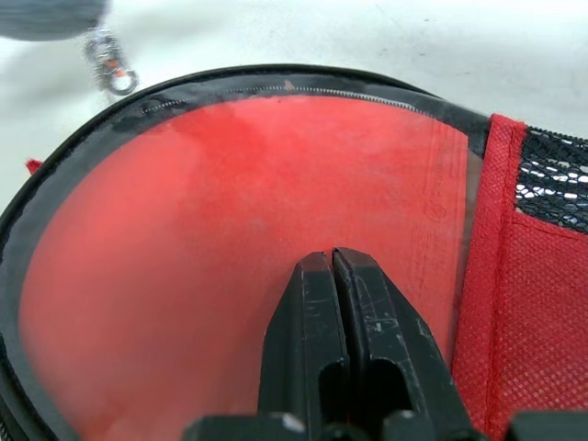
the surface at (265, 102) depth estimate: 154 mm
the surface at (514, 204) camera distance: 116 mm
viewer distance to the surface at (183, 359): 93 mm
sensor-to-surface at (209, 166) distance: 132 mm
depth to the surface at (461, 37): 220 mm
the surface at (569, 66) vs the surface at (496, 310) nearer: the surface at (496, 310)
